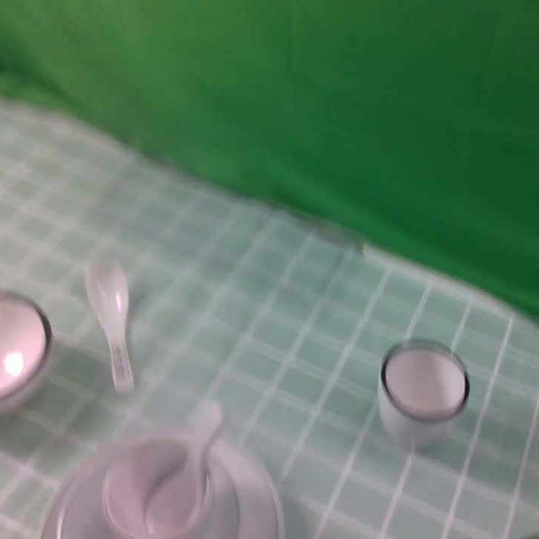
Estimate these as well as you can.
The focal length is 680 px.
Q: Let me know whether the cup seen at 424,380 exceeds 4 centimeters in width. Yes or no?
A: yes
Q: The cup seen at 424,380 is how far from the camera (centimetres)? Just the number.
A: 60.0
